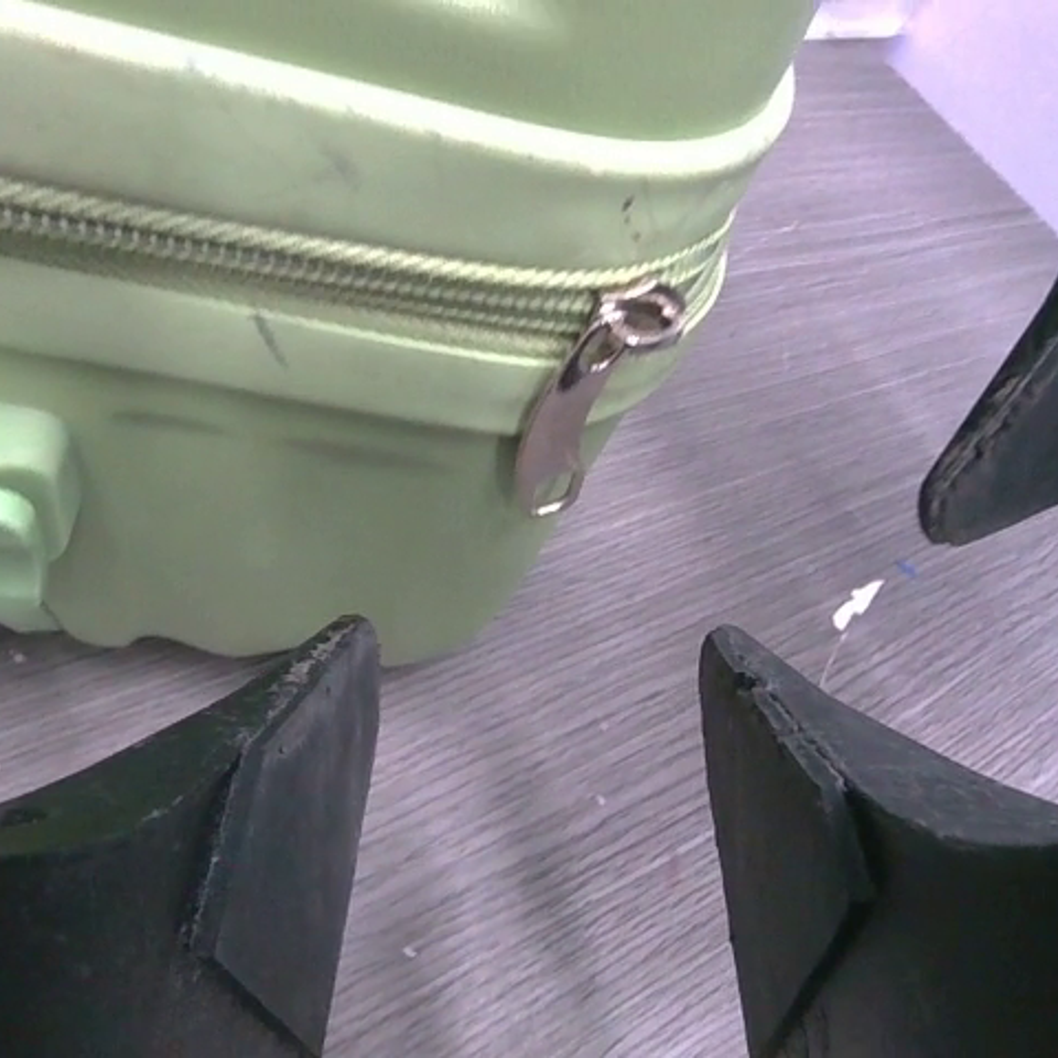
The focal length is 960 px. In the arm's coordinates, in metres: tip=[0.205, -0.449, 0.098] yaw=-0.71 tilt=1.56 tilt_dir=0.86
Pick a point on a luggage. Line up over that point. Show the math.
Luggage: at (159, 309)
Spot straight below the gripper: (413, 833)
Error right in the image ≈ -0.061 m
Error up in the image ≈ 0.010 m
Image right, in the arm's axes = (cos(yaw), sin(yaw)) = (cos(-0.71), sin(-0.71)) = (0.758, -0.652)
Image up, in the arm's axes = (-sin(yaw), cos(yaw)) = (0.652, 0.758)
Move = error right × image right + error up × image up = -0.061 × (0.758, -0.652) + 0.010 × (0.652, 0.758) = (-0.040, 0.047) m
Target = tip + move = (0.205, -0.449) + (-0.040, 0.047) = (0.165, -0.402) m
Length of the move = √((-0.040)² + 0.047²) = 0.062 m
Already lined up (within 0.02 m)? 0.062 ≥ 0.02, so no
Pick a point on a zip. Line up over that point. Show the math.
Zip: at (589, 318)
Spot straight below the gripper: (413, 833)
Error right in the image ≈ -0.012 m, after correcting for the viewing angle (in raw pixels, the point is right of the landing spot)
Error up in the image ≈ 0.015 m
Image right, in the arm's axes = (cos(yaw), sin(yaw)) = (cos(-0.71), sin(-0.71)) = (0.758, -0.652)
Image up, in the arm's axes = (-sin(yaw), cos(yaw)) = (0.652, 0.758)
Move = error right × image right + error up × image up = -0.012 × (0.758, -0.652) + 0.015 × (0.652, 0.758) = (0.001, 0.019) m
Target = tip + move = (0.205, -0.449) + (0.001, 0.019) = (0.206, -0.430) m
Length of the move = √(0.001² + 0.019²) = 0.019 m
Already lined up (within 0.02 m)? 0.019 < 0.02, so yes
